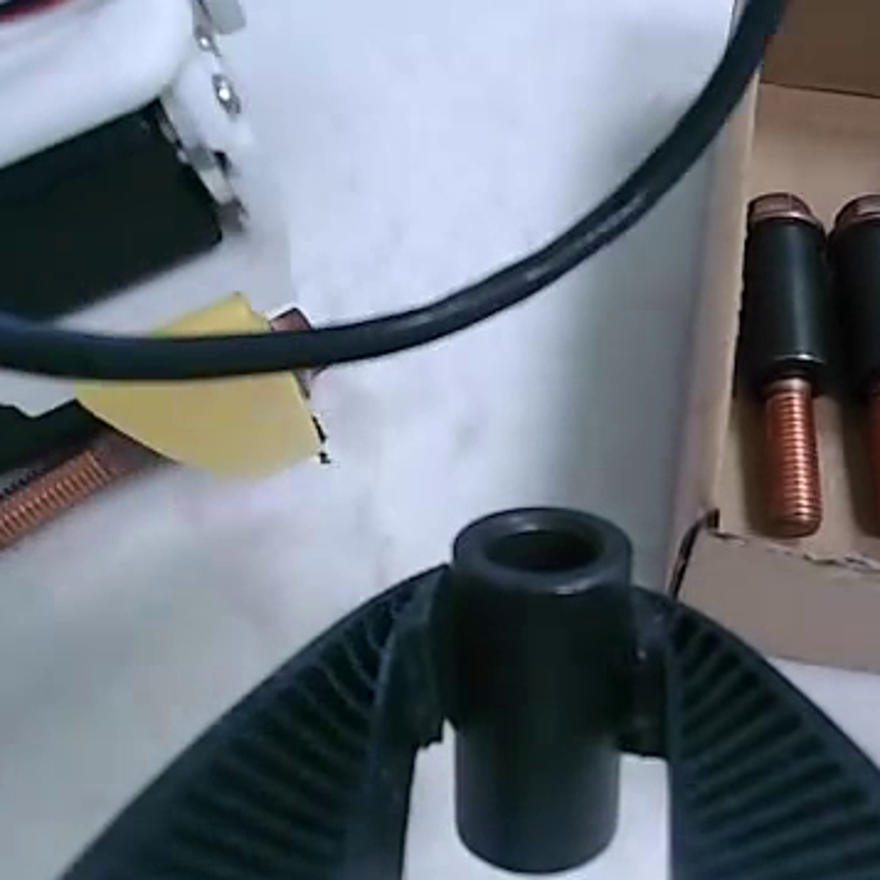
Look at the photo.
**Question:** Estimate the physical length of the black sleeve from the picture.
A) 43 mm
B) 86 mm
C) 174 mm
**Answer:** A

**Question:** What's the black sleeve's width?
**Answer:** 21 mm

